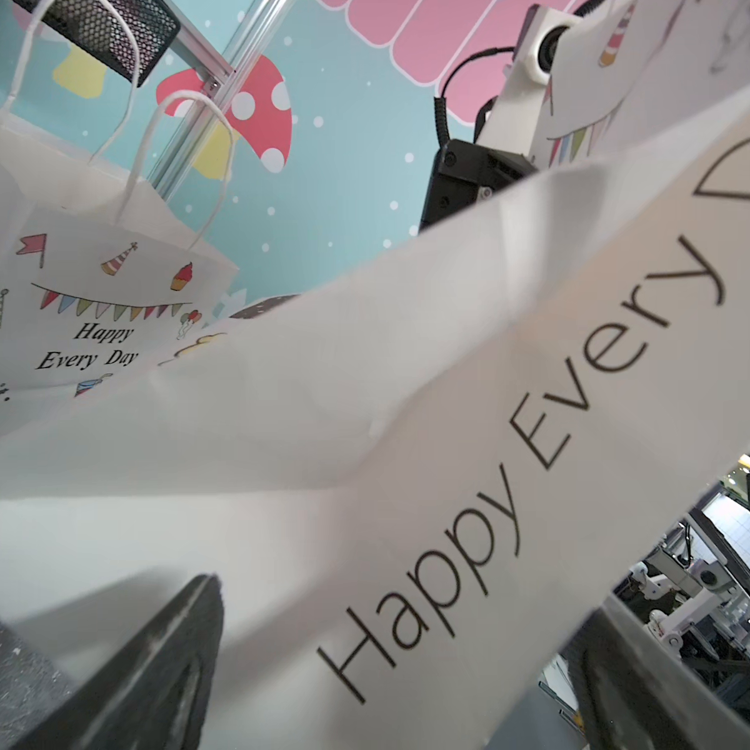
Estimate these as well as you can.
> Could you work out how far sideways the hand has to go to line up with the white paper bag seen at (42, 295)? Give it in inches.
8.4 to the left
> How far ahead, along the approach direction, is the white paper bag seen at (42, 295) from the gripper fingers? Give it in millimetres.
189
